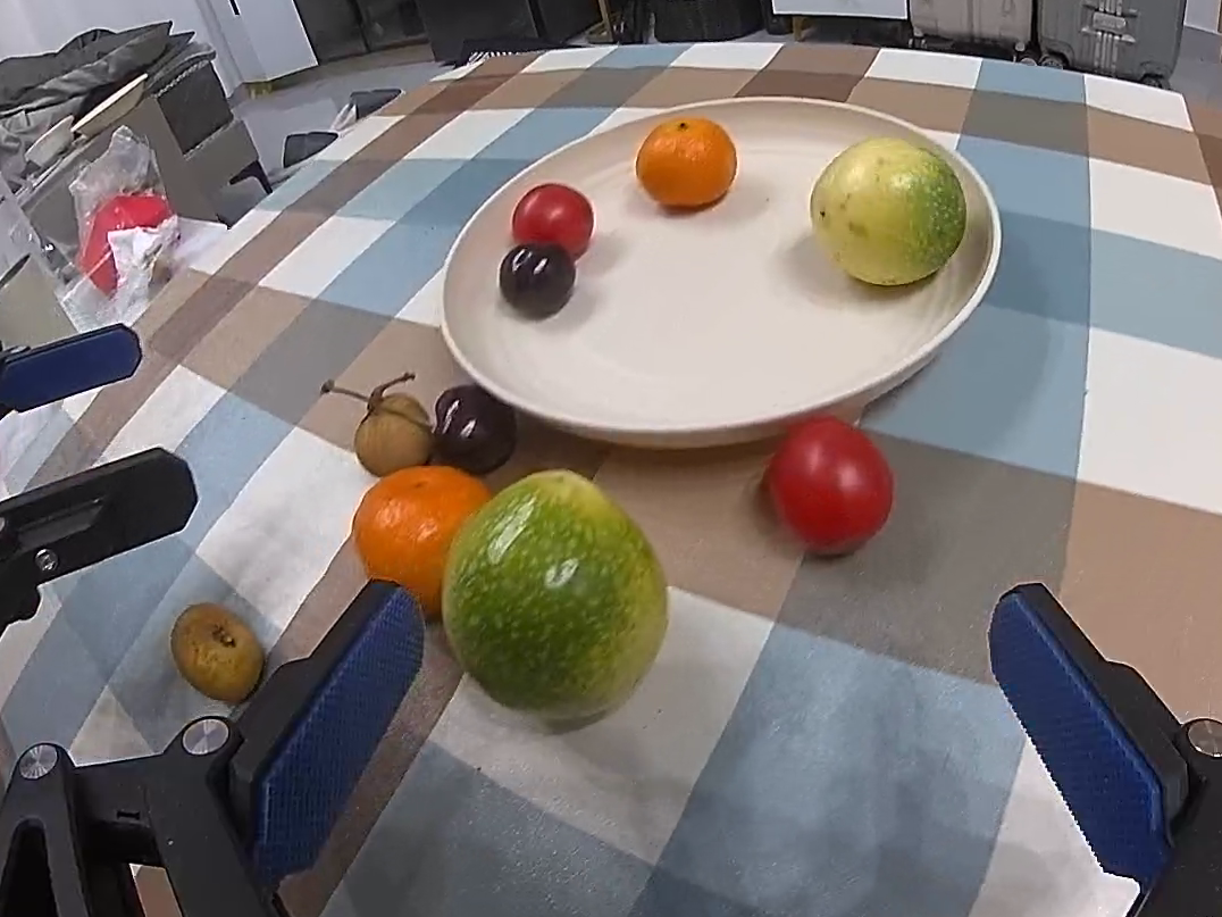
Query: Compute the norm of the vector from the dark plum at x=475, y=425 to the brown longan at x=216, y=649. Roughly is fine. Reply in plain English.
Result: Around 0.11 meters.
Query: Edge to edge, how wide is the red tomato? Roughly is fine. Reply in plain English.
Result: My estimate is 0.03 meters.
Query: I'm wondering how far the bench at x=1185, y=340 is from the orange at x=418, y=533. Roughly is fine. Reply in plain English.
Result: About 0.26 meters apart.
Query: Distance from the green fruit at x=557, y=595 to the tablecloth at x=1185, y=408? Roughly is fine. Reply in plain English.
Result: I'd say 0.20 meters.
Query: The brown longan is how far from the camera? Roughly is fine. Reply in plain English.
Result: Roughly 0.16 meters.
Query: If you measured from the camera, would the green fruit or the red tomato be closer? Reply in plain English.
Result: Closer: the green fruit
